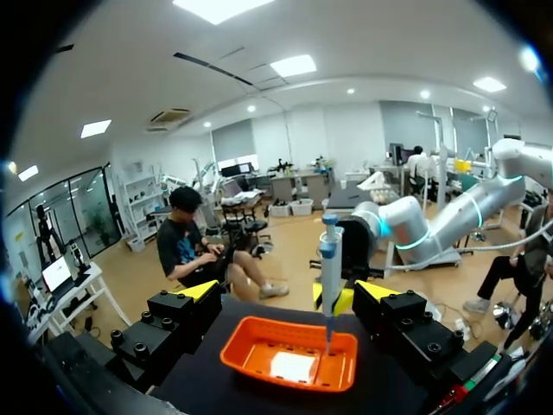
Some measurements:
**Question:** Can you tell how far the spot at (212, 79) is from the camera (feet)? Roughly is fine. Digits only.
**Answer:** 7

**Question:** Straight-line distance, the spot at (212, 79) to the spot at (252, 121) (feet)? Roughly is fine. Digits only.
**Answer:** 10

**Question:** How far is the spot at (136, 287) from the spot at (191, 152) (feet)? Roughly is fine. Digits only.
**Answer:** 15

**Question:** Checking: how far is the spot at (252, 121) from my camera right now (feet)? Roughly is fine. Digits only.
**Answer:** 16

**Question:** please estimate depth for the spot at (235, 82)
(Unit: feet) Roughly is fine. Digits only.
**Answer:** 8

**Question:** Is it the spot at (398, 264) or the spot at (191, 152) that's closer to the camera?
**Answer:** spot at (398, 264)

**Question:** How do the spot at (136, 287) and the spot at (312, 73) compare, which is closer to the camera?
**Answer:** spot at (136, 287)

